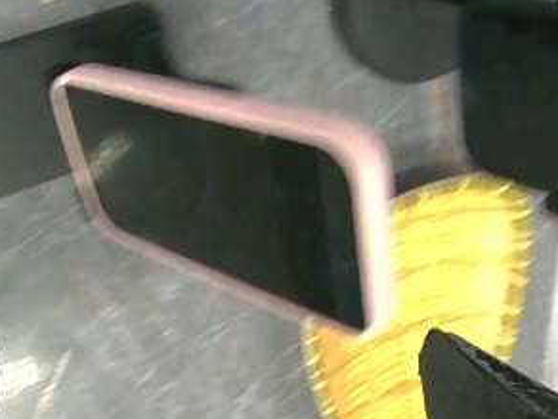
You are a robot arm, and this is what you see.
Seen from the camera, of the surface at <153, 406> and the surface at <513, 60> the further one is the surface at <153, 406>.
The camera is separated from the surface at <182, 408> by 48 centimeters.
Relative to the camera, the surface at <12, 412> sits at a depth of 43 centimeters.
